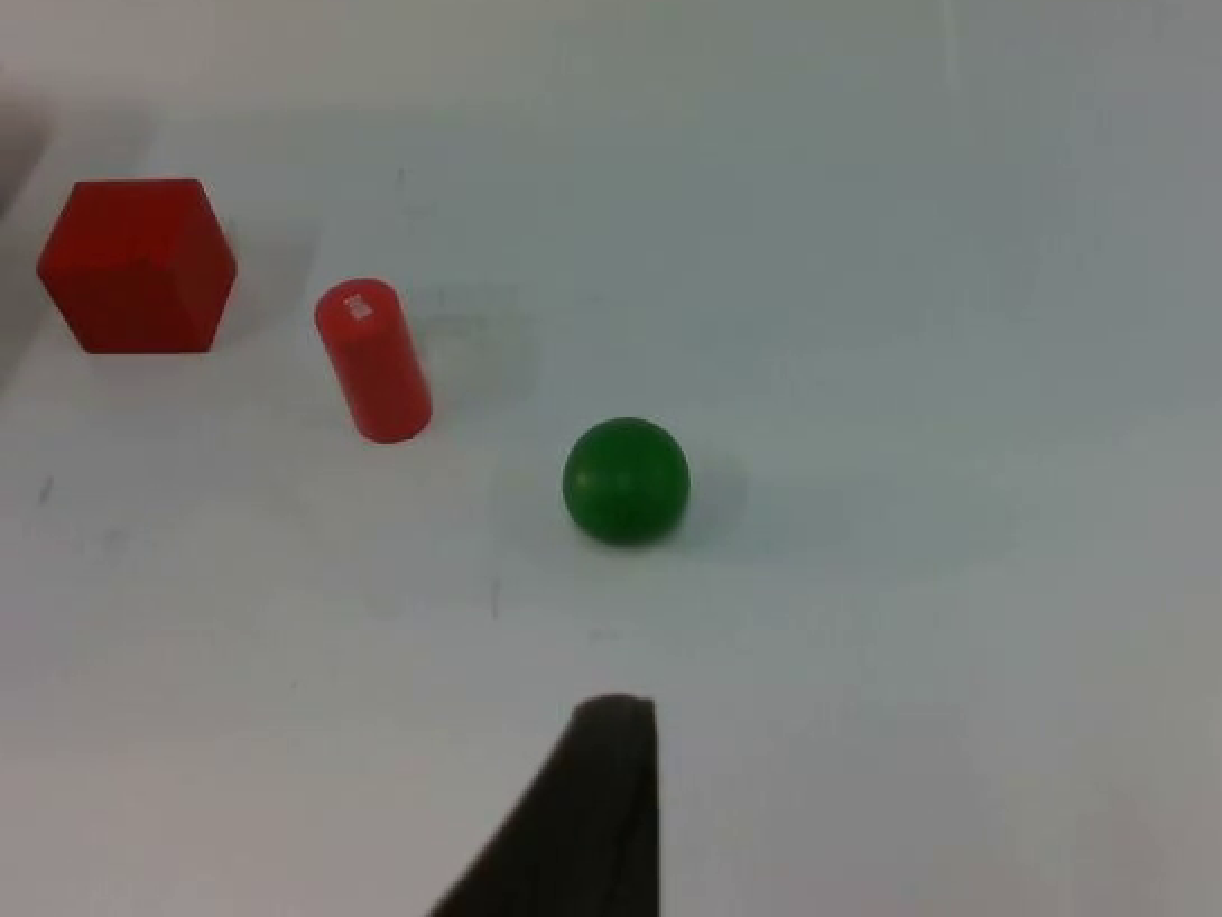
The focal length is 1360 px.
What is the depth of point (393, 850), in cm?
40.7
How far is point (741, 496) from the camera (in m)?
0.488
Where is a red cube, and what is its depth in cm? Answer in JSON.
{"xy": [140, 263], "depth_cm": 50.7}
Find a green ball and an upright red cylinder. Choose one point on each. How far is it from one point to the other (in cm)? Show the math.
Green ball: pixel (624, 480), depth ≈ 45.5 cm
Upright red cylinder: pixel (375, 359), depth ≈ 47.6 cm
Difference in the image plane ≈ 9.7 cm
Depth difference = 47.6 − 45.5 = 2.1 cm
Straight-line distance = √(difference in the image plane² + depth difference²) = √(9.7² + 2.1²) = 9.9 cm
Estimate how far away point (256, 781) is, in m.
0.423
